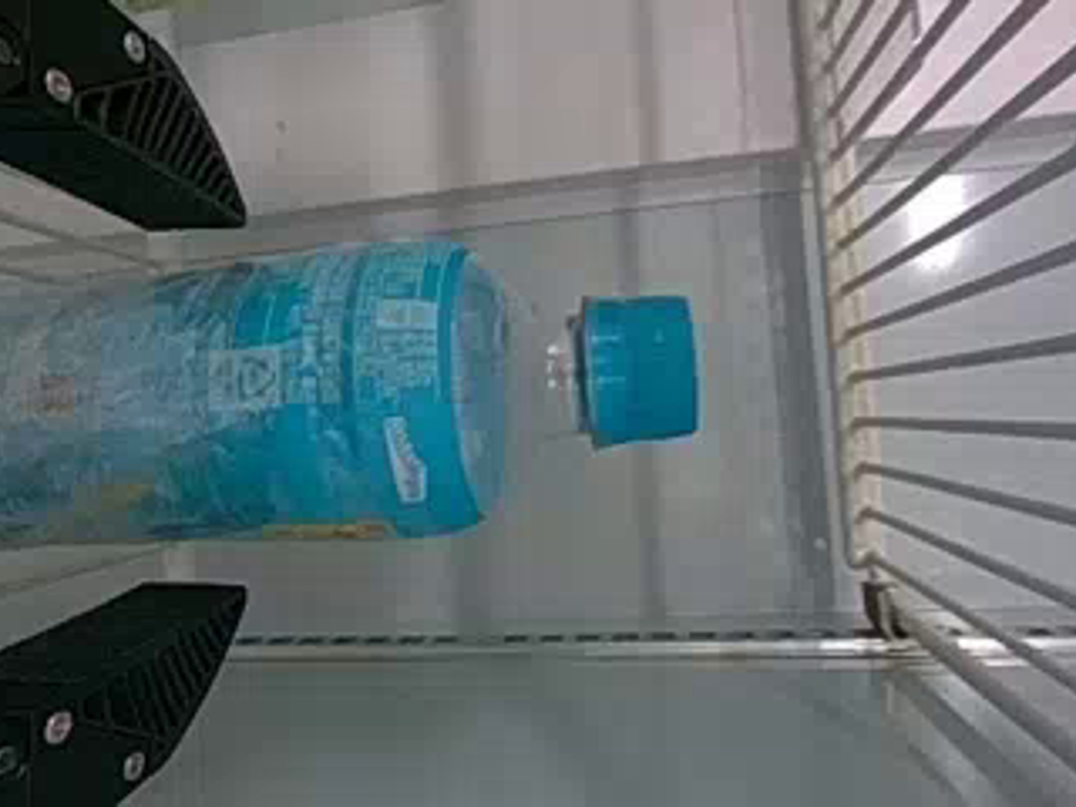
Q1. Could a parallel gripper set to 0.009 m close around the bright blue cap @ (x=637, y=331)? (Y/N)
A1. N.

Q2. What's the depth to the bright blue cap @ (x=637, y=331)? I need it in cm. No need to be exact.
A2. 14 cm.

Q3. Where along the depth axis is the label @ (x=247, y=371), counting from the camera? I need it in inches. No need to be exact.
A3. 5 in.

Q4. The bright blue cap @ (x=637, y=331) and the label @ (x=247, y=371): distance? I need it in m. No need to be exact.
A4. 0.07 m.

